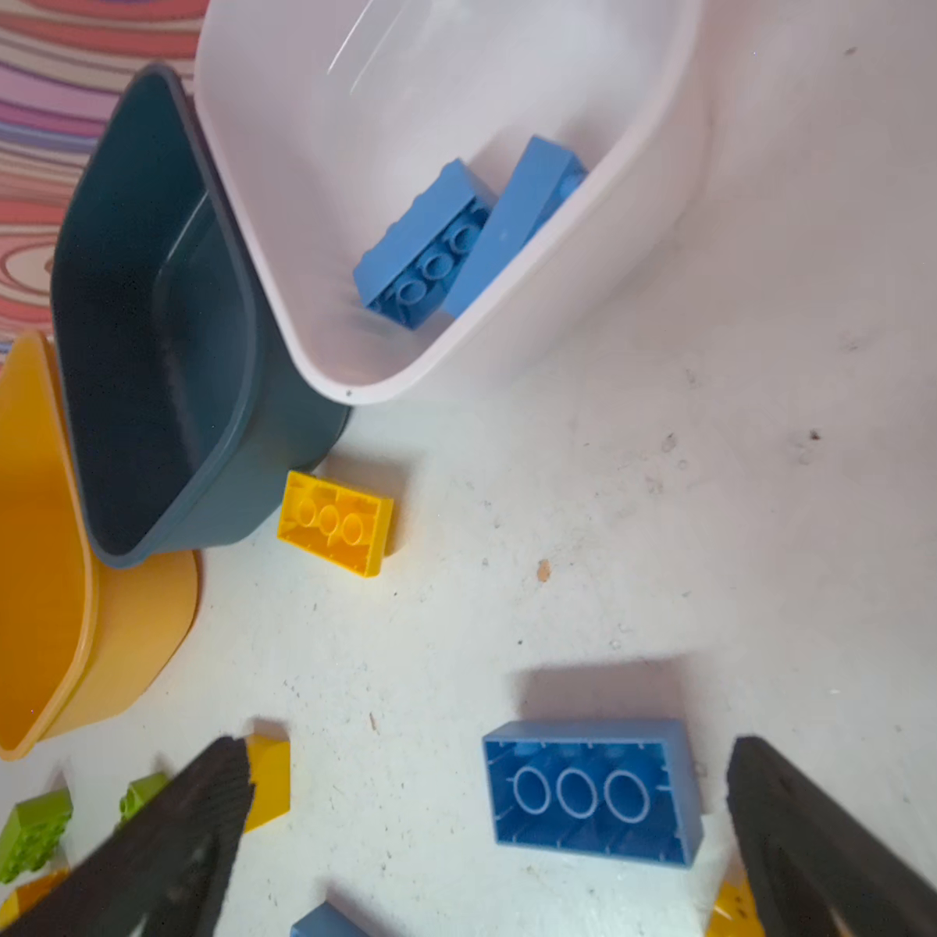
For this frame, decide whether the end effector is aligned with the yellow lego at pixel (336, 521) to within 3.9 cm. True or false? False
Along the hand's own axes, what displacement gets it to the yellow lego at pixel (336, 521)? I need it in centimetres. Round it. Left: 6 cm; down: 4 cm; forward: 14 cm
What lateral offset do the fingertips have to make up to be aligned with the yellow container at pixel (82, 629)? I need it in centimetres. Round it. Left: 20 cm
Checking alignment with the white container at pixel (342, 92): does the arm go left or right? Left
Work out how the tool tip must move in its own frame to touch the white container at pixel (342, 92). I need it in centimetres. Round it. Left: 7 cm; up: 13 cm; forward: 28 cm
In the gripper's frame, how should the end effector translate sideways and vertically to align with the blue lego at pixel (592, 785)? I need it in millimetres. Right: 36 mm; down: 67 mm
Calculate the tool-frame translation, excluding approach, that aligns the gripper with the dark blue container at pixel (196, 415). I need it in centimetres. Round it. Left: 18 cm; down: 4 cm
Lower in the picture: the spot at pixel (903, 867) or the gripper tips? The spot at pixel (903, 867)
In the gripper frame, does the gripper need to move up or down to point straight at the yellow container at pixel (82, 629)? Down
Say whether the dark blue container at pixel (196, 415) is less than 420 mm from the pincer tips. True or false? True
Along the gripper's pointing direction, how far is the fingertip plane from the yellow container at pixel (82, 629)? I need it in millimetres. 141 mm
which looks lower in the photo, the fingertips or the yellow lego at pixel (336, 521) The fingertips
